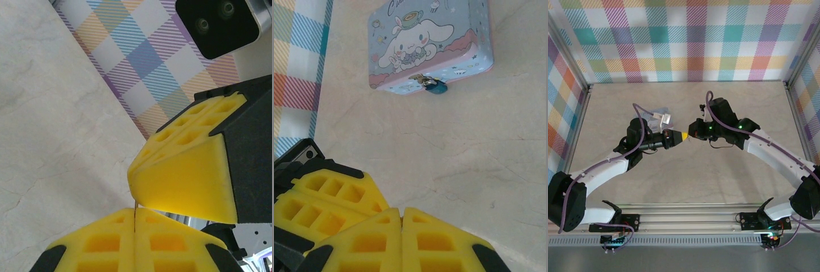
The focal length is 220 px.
| the cartoon tin at x=428, y=39 fingertip range | 248 mm. |
